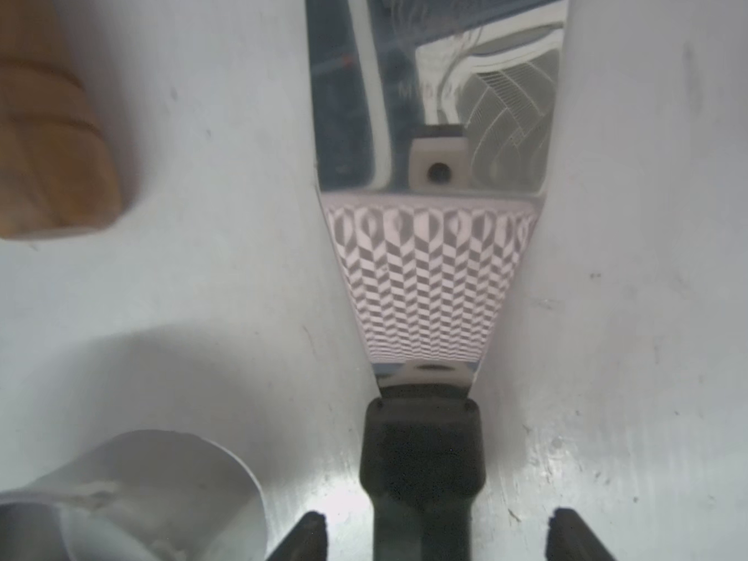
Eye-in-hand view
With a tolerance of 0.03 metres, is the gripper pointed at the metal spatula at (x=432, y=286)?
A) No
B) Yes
A

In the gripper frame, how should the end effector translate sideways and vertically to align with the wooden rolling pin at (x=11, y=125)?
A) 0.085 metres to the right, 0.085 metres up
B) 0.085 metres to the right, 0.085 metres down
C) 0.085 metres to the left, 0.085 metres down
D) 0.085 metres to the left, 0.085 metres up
D

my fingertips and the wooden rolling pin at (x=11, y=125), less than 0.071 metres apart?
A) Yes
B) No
B

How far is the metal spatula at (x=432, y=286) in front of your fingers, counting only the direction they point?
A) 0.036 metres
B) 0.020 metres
B

